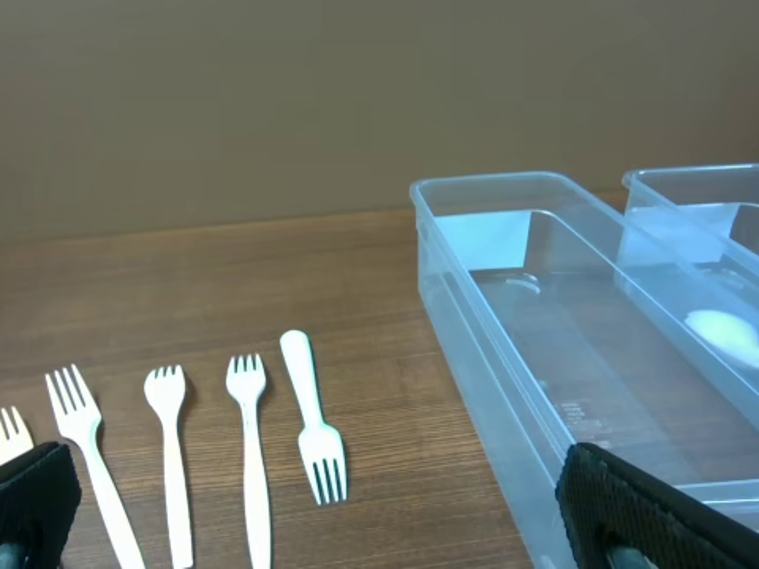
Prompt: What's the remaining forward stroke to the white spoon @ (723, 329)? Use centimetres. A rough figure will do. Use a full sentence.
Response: The white spoon @ (723, 329) lies ahead of the gripper tips, along the gripper axis, by 21 centimetres.

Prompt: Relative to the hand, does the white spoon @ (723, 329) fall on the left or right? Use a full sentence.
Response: To line up with the white spoon @ (723, 329), the gripper must shift right.

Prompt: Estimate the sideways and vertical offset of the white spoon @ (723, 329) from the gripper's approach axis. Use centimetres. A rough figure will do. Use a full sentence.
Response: In the gripper frame, pointing the fingers straight at the white spoon @ (723, 329) calls for a shift of 26 centimetres right and 10 centimetres down.

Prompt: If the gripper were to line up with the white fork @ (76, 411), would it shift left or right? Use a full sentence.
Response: Horizontally, the white fork @ (76, 411) is offset from the gripper to the left.

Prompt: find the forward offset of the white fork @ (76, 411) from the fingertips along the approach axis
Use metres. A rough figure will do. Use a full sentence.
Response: The gripper's remaining advance to be level with the white fork @ (76, 411) is 0.21 metres.

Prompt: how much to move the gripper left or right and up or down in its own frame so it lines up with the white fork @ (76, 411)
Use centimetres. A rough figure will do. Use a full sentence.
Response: The alignment correction needed for the white fork @ (76, 411) in gripper coordinates is 17 centimetres left and 16 centimetres down.

